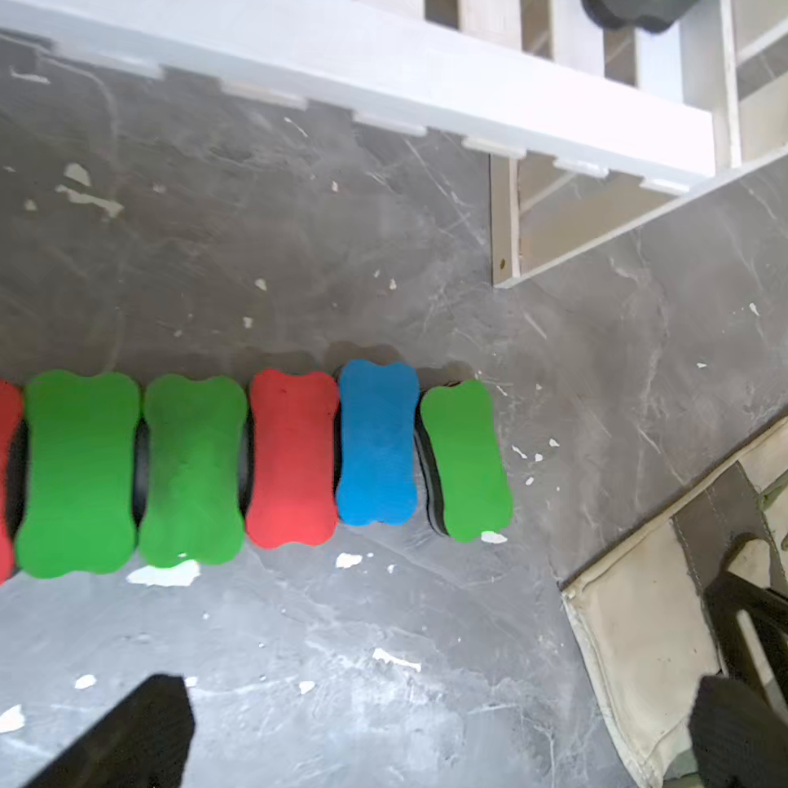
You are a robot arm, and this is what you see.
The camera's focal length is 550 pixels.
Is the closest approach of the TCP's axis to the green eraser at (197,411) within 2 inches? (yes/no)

no

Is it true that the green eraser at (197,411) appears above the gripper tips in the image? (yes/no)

yes

